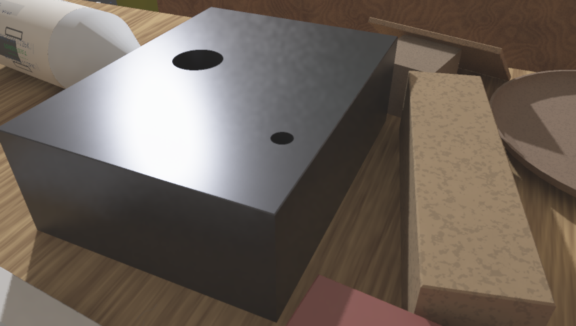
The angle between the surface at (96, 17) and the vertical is 61 deg.
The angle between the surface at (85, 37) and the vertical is 44 deg.
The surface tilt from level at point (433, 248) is 0 deg.
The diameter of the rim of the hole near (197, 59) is 3.2cm.
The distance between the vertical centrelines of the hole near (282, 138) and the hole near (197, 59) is 10.4cm.
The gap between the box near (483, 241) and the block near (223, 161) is 1.2cm.
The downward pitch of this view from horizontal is 36 deg.
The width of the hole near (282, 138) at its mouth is 1.1cm.
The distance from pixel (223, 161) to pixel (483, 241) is 11.5cm.
